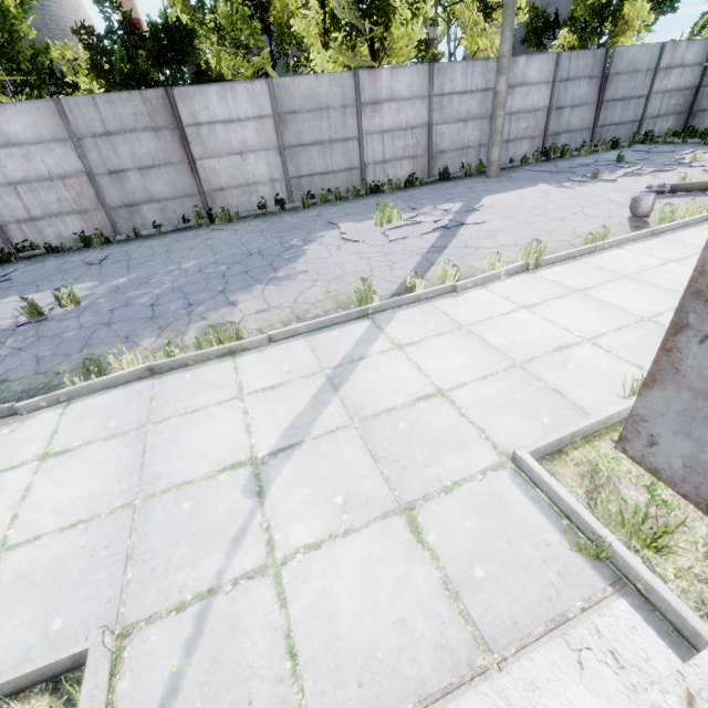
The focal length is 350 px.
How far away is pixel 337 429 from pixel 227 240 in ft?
27.1

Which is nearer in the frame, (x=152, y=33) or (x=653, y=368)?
(x=653, y=368)

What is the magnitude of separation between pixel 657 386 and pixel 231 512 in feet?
9.30

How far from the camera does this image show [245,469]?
10.4 ft

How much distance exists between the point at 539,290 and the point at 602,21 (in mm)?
23038

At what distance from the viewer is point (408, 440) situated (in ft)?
10.7

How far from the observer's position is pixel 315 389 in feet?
13.1

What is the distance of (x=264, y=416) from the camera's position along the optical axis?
12.2 feet

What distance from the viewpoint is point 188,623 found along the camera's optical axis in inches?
87.3

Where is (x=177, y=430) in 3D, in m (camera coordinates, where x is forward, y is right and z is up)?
(3.68, -1.84, -0.80)

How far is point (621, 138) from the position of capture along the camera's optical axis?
55.8 feet

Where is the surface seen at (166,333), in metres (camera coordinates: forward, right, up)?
(5.55, -2.94, 0.32)

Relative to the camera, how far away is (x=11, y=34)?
31.6ft

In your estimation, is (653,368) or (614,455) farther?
(614,455)

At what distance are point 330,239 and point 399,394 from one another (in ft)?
20.4

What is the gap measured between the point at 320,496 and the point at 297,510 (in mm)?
210

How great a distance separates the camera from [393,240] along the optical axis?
8250mm

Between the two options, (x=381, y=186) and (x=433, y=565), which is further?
(x=381, y=186)

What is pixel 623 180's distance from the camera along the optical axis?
10867 millimetres

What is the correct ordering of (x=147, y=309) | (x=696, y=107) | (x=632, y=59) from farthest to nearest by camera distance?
1. (x=696, y=107)
2. (x=632, y=59)
3. (x=147, y=309)

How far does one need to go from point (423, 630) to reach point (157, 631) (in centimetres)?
163

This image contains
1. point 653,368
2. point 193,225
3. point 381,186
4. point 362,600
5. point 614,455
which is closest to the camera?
point 653,368

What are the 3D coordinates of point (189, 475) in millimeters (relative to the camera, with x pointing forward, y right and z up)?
(3186, -1478, -1090)
